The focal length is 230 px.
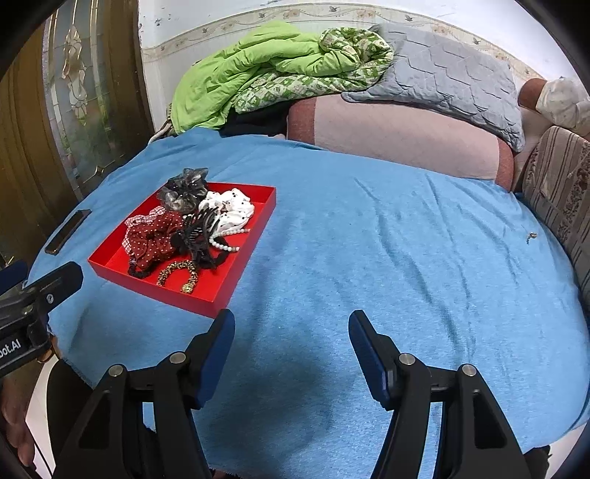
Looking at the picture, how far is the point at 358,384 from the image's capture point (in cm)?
17.3

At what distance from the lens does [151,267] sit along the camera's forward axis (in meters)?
0.27

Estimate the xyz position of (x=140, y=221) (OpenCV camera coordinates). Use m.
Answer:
(-0.237, -0.052, 0.298)

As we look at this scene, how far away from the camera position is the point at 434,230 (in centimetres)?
33.5

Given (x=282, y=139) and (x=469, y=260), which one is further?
(x=282, y=139)

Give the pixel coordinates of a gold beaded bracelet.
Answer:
[179,274]

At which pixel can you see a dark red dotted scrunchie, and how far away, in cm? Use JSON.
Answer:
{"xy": [156, 236], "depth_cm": 27.1}

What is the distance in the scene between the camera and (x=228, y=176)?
46.8 cm

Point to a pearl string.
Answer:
(213, 243)

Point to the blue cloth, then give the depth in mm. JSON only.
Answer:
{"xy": [405, 258], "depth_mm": 288}

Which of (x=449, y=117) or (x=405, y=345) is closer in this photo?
(x=405, y=345)

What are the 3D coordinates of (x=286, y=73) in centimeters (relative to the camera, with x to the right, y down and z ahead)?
(-1.6, -59.6, 57.2)

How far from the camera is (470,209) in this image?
1.248ft

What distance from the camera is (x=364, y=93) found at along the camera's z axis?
50.9 centimetres

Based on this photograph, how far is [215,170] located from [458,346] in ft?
1.89

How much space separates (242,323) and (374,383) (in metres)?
0.17

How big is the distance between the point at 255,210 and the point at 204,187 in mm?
102

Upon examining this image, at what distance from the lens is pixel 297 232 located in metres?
0.33

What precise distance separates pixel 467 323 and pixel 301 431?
0.23m

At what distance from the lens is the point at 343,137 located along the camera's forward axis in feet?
1.95

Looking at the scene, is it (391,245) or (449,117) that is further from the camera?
(449,117)

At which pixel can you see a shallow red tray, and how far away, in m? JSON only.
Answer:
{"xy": [110, 260], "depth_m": 0.277}

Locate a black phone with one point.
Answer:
[68, 230]
